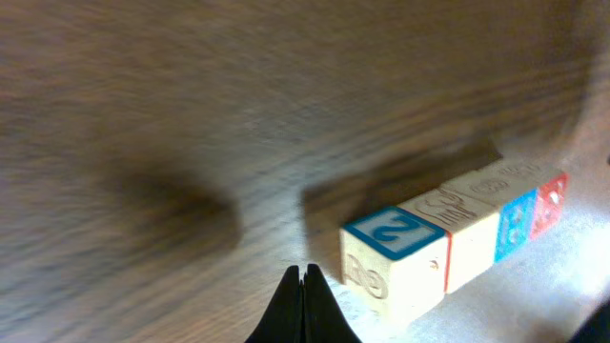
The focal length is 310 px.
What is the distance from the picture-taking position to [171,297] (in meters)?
0.100

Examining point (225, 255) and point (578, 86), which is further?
point (578, 86)

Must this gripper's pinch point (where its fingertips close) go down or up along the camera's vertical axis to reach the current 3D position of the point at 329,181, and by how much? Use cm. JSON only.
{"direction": "up", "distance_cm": 3.0}

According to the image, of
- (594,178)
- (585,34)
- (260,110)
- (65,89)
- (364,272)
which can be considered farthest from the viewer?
(594,178)

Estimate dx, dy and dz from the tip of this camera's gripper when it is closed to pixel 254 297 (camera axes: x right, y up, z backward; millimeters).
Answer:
(-19, -14, -22)

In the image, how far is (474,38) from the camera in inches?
5.62

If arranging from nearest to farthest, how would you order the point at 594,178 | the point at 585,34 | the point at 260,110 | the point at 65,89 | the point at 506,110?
the point at 65,89
the point at 260,110
the point at 506,110
the point at 585,34
the point at 594,178

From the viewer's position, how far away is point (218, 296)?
109mm

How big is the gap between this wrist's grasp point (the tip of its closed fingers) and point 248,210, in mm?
30

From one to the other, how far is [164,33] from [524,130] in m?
0.203

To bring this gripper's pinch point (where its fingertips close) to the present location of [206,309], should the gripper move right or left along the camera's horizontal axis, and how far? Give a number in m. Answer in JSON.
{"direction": "left", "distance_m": 0.034}

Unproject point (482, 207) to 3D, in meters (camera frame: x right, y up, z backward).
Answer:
(0.077, -0.015, -0.133)

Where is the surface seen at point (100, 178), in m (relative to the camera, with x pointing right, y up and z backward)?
(-0.055, -0.002, -0.082)

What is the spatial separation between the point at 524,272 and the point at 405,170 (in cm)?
18.7

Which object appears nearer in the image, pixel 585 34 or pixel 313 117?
pixel 313 117

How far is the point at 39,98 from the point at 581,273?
0.462 meters

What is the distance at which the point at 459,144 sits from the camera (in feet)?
0.518

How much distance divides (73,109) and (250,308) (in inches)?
3.44

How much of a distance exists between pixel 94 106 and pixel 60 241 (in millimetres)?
37

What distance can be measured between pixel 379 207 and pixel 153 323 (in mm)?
98

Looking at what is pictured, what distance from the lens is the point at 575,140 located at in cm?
23.0

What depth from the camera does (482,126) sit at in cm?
16.4

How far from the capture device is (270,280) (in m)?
0.119

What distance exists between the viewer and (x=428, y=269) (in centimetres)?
11.4

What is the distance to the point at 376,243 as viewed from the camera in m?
0.117

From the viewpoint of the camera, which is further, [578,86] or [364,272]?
[578,86]

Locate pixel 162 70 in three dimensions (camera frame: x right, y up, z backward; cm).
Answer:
(-3.9, 2.7, -8.3)
